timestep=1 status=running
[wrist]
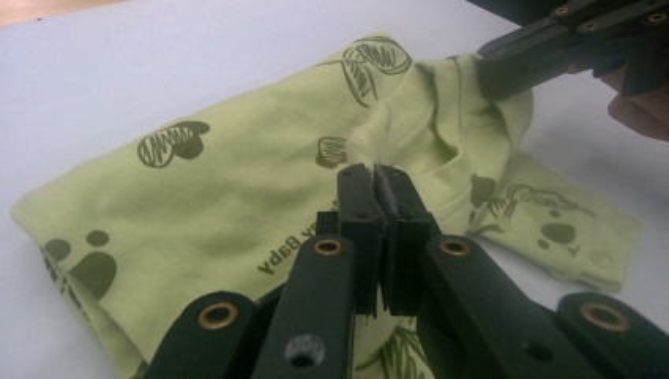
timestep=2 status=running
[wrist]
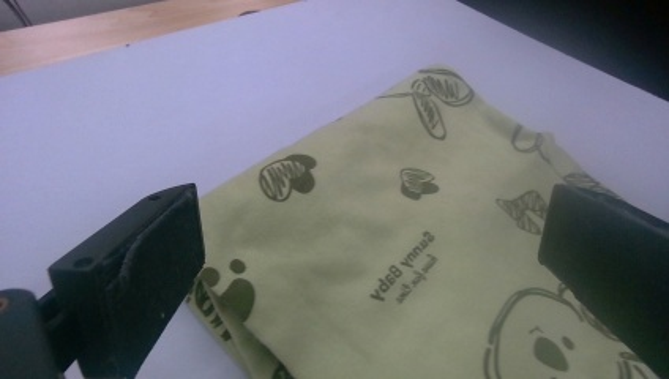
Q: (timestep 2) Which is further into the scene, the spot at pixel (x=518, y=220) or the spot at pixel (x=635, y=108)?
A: That's the spot at pixel (x=635, y=108).
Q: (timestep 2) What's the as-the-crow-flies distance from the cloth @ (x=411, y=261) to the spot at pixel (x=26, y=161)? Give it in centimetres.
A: 21.9 cm or so.
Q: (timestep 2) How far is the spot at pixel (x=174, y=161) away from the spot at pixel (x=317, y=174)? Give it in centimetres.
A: Straight line: 9.5 cm.
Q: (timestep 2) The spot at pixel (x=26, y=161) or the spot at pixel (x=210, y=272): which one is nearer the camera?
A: The spot at pixel (x=210, y=272) is nearer the lens.
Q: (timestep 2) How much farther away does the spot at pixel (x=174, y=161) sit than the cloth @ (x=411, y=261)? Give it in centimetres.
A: 3.3 cm, approximately.
